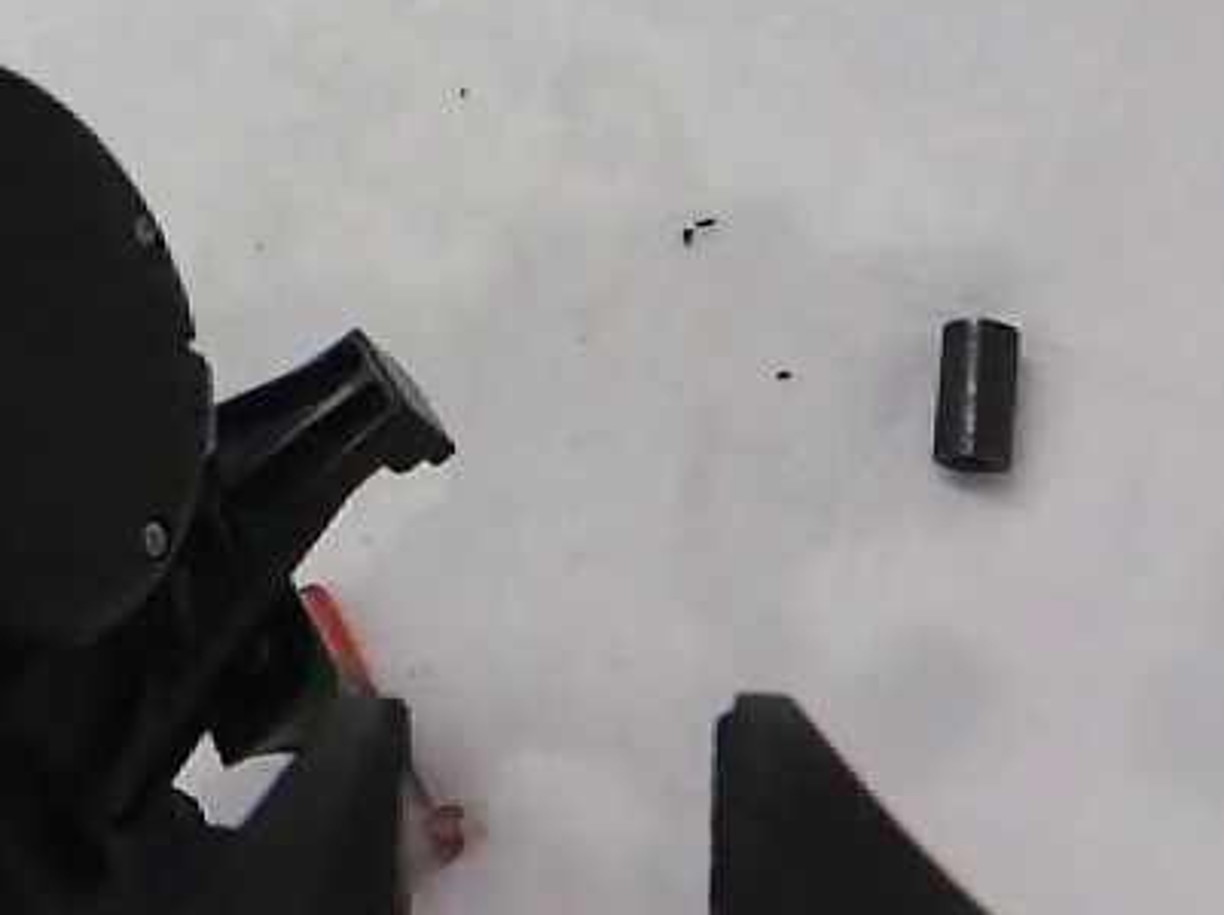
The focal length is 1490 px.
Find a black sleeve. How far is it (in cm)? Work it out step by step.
Pixel: (972, 398)
Endpoints: (971, 474), (982, 319)
Apparent size = sqrt((982 - 971)^2 + (474 - 319)^2) = 155 px
Real size ≈ 3.5 cm
Depth = focal length * real size / apparent size = 1490 * 3.5 / 155 = 33.6 cm
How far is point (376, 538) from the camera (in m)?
0.369
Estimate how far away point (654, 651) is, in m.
0.350
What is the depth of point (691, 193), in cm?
37.9
